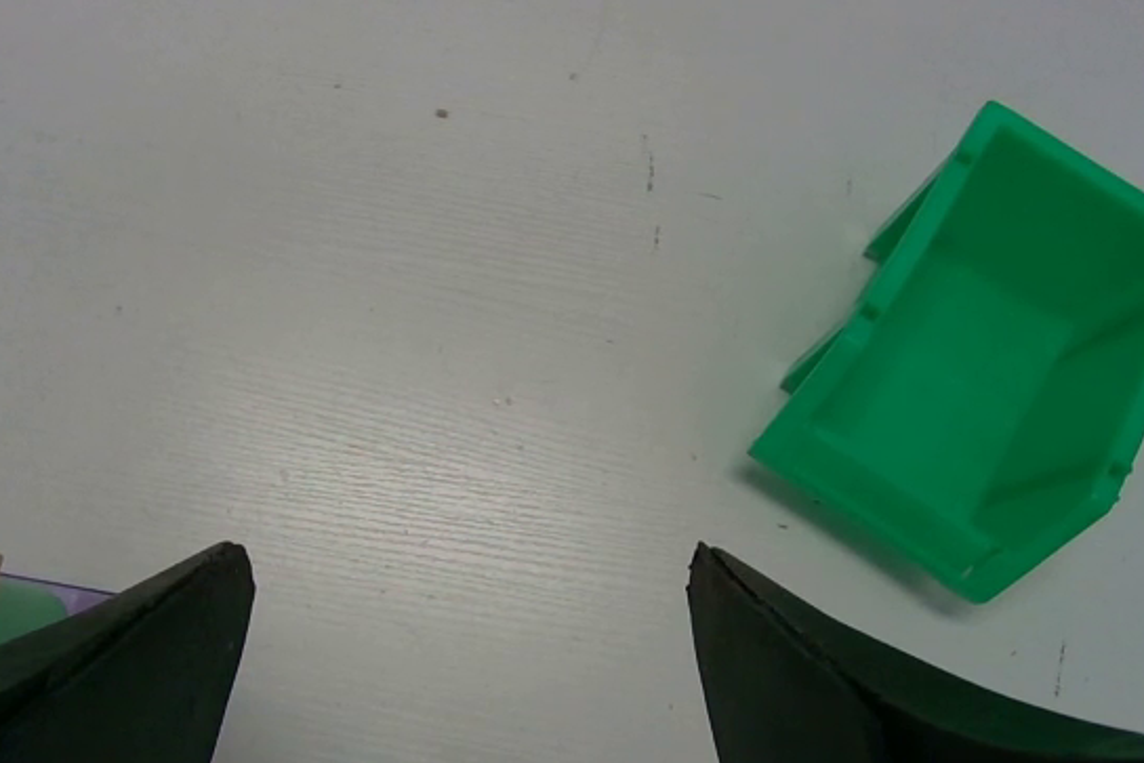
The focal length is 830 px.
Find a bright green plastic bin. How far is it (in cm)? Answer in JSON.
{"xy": [972, 415], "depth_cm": 40.3}
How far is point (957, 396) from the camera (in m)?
0.405
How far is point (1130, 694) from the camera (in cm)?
37.9
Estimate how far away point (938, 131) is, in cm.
44.4
